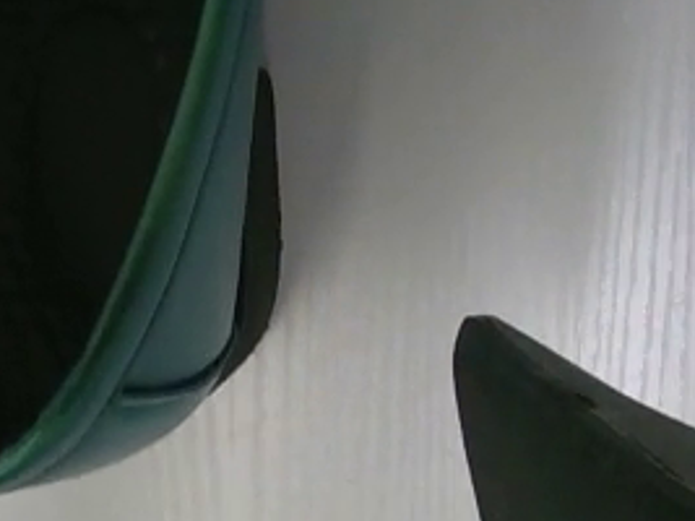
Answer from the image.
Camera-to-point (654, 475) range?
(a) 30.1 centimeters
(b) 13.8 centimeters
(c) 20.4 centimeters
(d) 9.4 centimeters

d

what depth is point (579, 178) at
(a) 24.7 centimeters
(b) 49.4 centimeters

a

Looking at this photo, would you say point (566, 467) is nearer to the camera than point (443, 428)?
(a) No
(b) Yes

b

